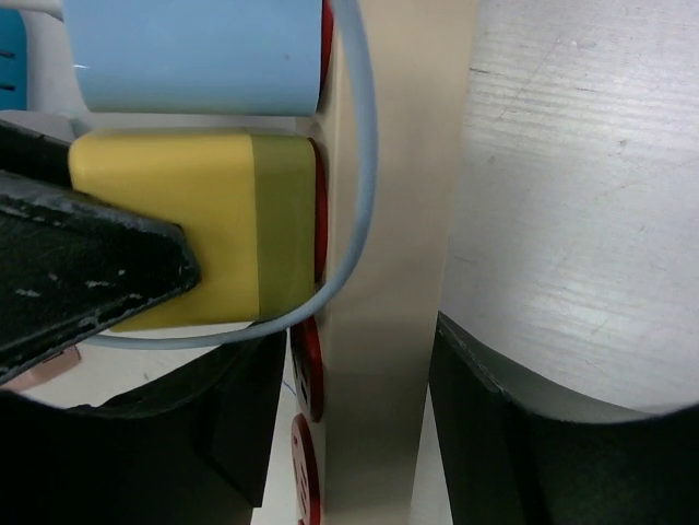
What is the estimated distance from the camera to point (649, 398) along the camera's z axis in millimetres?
149

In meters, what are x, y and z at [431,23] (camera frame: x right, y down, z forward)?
(0.014, -0.048, 0.084)

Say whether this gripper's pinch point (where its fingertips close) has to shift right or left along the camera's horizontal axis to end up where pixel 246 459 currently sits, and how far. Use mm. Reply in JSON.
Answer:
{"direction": "left", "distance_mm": 25}

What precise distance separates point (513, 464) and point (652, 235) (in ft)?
0.353

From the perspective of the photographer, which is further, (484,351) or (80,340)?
(484,351)

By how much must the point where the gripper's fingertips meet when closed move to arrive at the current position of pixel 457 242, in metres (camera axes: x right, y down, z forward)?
(0.036, -0.027, 0.003)

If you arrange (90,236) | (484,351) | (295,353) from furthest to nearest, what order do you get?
(295,353) → (484,351) → (90,236)

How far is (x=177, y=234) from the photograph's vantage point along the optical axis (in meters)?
0.080

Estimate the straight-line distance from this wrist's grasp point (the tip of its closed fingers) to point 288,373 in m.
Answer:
0.052

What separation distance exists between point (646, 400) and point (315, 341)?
0.121 metres

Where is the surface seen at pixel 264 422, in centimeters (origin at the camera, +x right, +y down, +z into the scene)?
(-2.6, 4.2, 11.8)

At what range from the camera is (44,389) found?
22.5 centimetres

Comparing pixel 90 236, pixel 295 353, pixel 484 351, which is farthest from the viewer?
pixel 295 353

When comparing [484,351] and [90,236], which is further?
[484,351]

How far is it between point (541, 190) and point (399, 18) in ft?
0.272

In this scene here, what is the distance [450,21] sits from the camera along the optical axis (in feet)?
0.277

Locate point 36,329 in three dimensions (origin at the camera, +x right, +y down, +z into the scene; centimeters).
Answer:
(-5.5, 1.0, 7.3)

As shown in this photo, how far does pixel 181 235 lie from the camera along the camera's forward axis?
0.082 m

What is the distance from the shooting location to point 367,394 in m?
0.113

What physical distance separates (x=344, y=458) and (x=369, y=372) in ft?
0.094

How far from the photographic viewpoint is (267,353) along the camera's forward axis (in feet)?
0.396

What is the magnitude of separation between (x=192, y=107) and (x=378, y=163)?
38 mm

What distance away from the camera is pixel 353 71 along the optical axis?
3.14 inches

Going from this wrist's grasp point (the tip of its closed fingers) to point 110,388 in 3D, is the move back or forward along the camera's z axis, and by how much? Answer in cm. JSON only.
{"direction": "forward", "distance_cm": 6.4}

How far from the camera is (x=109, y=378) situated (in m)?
0.211

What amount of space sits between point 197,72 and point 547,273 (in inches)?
4.86

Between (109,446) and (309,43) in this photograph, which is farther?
(309,43)
